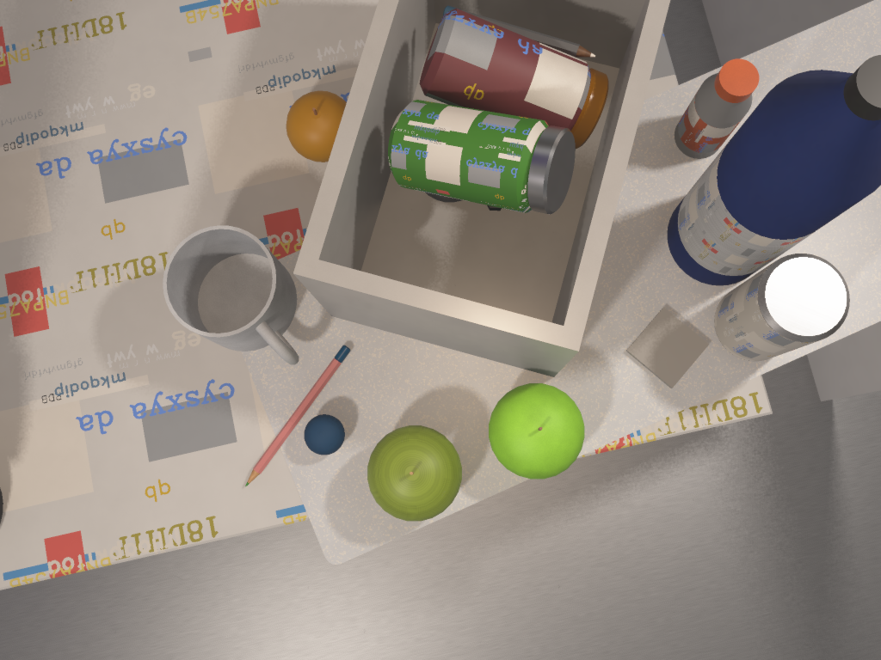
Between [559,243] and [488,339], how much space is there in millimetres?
165

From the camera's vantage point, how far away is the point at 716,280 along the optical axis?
2.430 feet

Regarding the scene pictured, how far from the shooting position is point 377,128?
26.43 inches

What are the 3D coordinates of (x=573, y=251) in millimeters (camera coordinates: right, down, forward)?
(109, -65, 720)

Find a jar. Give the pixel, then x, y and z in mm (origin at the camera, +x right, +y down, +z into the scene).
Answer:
(482, 156), at (28, -117, 593)

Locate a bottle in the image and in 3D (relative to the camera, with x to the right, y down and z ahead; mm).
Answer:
(717,109), at (217, -173, 686)

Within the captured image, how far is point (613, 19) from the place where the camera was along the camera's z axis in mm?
712

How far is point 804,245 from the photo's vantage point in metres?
0.761

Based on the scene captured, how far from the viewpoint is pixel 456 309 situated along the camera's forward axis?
23.20 inches

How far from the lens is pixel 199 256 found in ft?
2.396

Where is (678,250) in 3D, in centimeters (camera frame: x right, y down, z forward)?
(20.1, -6.7, 74.2)

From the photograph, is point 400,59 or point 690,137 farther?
point 690,137

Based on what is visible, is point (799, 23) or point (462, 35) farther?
point (799, 23)

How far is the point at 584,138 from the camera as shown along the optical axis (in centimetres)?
66.1

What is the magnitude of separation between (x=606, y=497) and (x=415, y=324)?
0.834 metres

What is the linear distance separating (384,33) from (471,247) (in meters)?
0.212

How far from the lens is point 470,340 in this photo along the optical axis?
675 mm

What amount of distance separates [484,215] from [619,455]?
75.6 cm

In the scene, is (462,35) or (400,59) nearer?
(462,35)
